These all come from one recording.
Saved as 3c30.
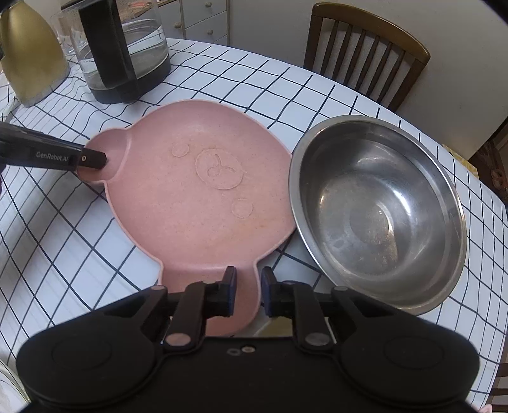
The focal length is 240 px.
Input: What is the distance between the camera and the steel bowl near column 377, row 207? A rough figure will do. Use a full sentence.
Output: The camera sees the steel bowl near column 377, row 207 at a depth of 221 millimetres.
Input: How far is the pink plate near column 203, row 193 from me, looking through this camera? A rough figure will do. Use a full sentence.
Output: The distance from the camera to the pink plate near column 203, row 193 is 217 millimetres.
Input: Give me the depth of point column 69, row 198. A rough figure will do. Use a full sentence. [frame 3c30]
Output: Looking through the camera, point column 69, row 198 is about 211 millimetres away.
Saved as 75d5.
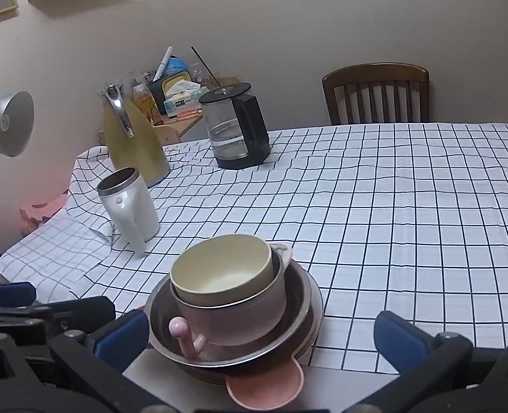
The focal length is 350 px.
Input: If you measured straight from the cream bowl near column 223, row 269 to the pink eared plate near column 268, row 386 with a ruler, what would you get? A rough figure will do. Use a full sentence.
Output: Going straight from the cream bowl near column 223, row 269 to the pink eared plate near column 268, row 386 covers 122 millimetres.
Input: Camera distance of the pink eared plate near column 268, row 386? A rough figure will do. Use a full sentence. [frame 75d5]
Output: In camera coordinates, the pink eared plate near column 268, row 386 has a depth of 296 millimetres.
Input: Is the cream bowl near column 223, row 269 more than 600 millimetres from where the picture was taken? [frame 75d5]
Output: no
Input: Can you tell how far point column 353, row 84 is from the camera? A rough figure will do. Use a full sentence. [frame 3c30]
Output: Point column 353, row 84 appears at a camera distance of 799 millimetres.
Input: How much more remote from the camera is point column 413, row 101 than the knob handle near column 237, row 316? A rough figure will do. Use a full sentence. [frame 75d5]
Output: Point column 413, row 101 is farther from the camera than the knob handle near column 237, row 316 by 993 millimetres.
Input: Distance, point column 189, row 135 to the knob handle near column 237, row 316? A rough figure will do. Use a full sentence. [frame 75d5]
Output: The direct distance between point column 189, row 135 and the knob handle near column 237, row 316 works out to 945 millimetres.
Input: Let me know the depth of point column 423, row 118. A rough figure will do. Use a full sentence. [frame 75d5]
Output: The camera sees point column 423, row 118 at a depth of 1288 millimetres.
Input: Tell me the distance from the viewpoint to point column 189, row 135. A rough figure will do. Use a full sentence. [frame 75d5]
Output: The distance from the camera to point column 189, row 135 is 1160 millimetres.
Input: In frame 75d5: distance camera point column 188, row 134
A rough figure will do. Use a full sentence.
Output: Point column 188, row 134 lies at roughly 1154 millimetres from the camera.
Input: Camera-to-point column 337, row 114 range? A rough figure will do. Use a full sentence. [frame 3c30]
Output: Along the camera's viewing axis, point column 337, row 114 is 276 millimetres out.
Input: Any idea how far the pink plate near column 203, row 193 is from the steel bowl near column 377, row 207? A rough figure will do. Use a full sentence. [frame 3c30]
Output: The straight-line distance between the pink plate near column 203, row 193 and the steel bowl near column 377, row 207 is 177 millimetres.
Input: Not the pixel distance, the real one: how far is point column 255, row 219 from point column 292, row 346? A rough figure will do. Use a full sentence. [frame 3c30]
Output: Going straight from point column 255, row 219 to point column 292, row 346 covers 154 millimetres.
